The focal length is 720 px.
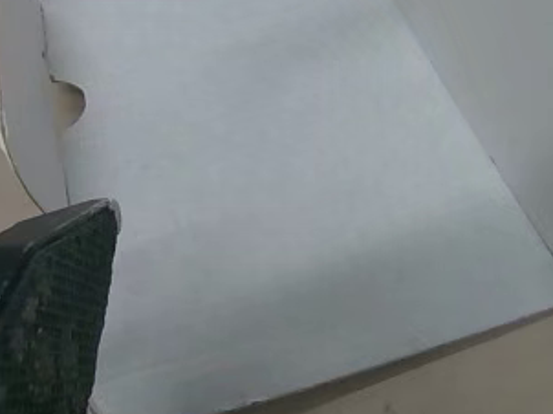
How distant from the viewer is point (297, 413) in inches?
4.56

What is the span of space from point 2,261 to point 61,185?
7.1cm

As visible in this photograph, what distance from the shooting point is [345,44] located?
6.32 inches

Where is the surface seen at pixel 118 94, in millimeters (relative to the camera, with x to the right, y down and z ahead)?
(-35, -25, 157)

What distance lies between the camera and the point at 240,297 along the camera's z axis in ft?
0.417

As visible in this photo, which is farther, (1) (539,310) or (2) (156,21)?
(2) (156,21)

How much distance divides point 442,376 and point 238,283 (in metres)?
0.038

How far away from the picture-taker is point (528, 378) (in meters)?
0.114

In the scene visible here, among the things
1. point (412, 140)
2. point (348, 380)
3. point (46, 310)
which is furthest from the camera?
point (412, 140)

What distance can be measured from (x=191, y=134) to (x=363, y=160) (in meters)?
0.036

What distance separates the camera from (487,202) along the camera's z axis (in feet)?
0.438

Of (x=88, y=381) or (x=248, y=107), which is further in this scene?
(x=248, y=107)

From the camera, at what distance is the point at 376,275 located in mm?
127

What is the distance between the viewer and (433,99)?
0.489ft

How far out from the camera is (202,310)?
0.415ft

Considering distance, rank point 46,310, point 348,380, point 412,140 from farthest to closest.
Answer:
point 412,140, point 348,380, point 46,310

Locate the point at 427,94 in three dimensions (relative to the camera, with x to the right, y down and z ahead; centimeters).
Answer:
(3.2, -2.4, 15.0)

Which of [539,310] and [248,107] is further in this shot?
[248,107]

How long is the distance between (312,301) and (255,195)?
0.083 ft

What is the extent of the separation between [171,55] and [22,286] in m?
0.101

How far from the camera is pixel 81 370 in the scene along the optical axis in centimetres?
8.5

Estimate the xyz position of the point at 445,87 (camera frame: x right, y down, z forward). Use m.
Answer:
(0.036, -0.026, 0.151)

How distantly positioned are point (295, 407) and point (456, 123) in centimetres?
6.6
